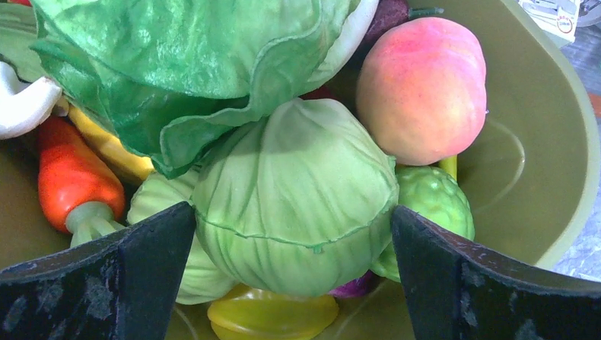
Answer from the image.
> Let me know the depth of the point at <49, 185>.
18.5 centimetres from the camera.
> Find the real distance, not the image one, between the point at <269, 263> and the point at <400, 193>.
The distance is about 9.1 centimetres.
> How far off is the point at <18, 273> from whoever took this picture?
About 7.2 centimetres from the camera.
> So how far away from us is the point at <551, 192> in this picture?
Somewhere near 17.8 centimetres.
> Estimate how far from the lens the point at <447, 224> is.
It's 17.0 centimetres away.
